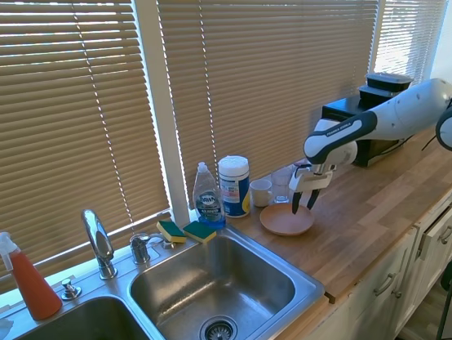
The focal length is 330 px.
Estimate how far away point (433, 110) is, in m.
0.755
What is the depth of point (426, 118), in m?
0.775
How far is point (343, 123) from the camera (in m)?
0.902
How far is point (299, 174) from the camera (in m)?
1.089
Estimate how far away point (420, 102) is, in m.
0.762
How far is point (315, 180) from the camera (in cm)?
115.6
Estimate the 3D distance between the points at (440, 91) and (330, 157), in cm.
33.2
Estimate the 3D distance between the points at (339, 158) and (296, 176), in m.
0.161
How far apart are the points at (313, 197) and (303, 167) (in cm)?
16.9
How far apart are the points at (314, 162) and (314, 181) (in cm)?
17.9
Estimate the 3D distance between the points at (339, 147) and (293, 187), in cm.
23.8
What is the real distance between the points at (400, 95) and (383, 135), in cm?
10.4
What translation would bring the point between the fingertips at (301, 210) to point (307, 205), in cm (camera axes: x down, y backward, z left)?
-1.8, -2.7, -2.8
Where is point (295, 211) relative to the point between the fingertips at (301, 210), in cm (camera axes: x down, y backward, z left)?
0.1, 4.3, 2.6
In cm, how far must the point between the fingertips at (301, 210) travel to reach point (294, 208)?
5.1
